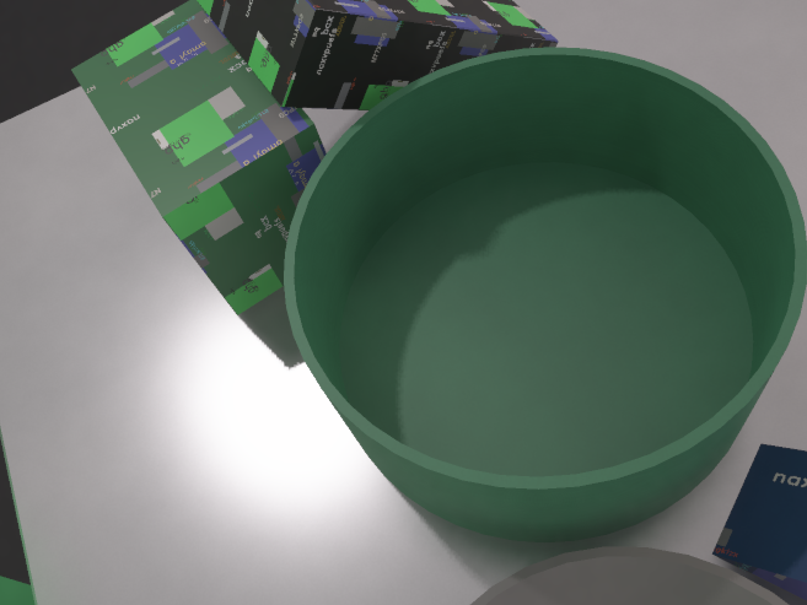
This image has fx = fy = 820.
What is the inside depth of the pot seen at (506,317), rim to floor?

Around 6.1 cm.

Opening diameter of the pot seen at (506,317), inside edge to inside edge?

Around 15.3 cm.

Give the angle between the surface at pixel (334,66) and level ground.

Around 90 degrees.

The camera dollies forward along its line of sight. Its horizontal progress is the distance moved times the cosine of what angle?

Around 60 degrees.

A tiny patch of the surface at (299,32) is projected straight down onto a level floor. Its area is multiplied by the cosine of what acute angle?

Around 51 degrees.

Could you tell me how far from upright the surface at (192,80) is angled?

Around 90 degrees.

